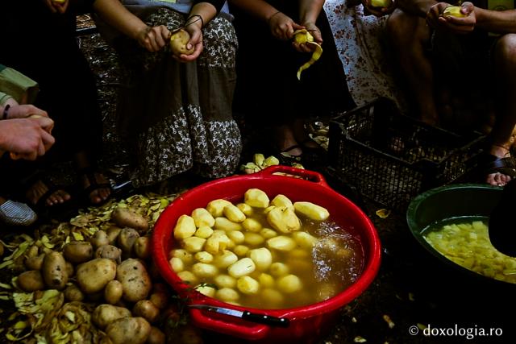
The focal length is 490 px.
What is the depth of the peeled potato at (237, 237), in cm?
193.5
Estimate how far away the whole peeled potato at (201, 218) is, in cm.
194.7
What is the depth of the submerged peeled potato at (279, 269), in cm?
178.6
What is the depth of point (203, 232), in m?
1.90
